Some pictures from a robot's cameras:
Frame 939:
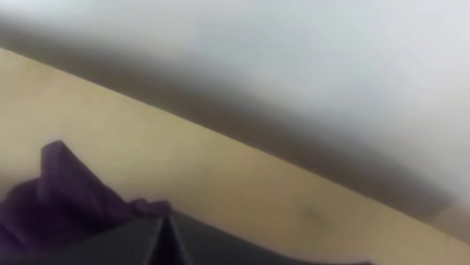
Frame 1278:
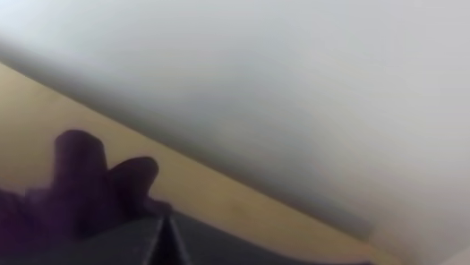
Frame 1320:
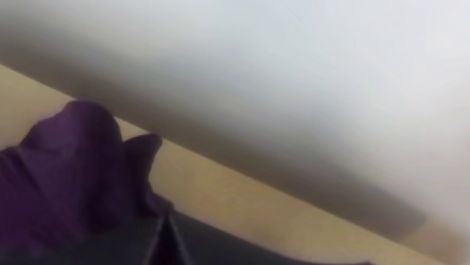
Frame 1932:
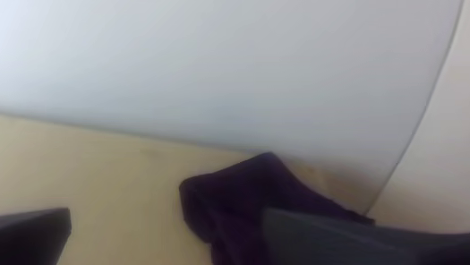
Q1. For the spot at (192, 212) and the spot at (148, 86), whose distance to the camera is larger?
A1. the spot at (148, 86)

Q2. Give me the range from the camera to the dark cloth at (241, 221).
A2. ~38.7 centimeters

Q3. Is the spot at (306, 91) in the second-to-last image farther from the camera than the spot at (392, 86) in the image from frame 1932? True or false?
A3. false

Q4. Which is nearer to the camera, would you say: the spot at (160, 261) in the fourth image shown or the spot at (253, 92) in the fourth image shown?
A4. the spot at (160, 261) in the fourth image shown

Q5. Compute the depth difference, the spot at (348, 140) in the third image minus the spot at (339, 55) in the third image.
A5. ~7.4 centimeters

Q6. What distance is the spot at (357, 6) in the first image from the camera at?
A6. ~24.8 centimeters

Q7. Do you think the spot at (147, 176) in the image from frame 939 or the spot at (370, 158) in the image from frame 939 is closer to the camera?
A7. the spot at (147, 176) in the image from frame 939

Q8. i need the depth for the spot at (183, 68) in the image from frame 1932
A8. ~58.1 centimeters

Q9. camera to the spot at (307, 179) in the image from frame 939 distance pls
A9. ~28.3 centimeters

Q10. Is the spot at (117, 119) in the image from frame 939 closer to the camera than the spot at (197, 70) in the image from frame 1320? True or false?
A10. true

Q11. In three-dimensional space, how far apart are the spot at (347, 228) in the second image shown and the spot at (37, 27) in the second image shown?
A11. ~71.4 centimeters

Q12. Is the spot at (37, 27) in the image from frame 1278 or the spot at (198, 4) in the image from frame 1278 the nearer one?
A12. the spot at (198, 4) in the image from frame 1278

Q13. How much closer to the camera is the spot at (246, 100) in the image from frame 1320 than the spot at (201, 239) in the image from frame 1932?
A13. 6.7 centimeters

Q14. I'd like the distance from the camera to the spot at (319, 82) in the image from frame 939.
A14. ~33.8 centimeters

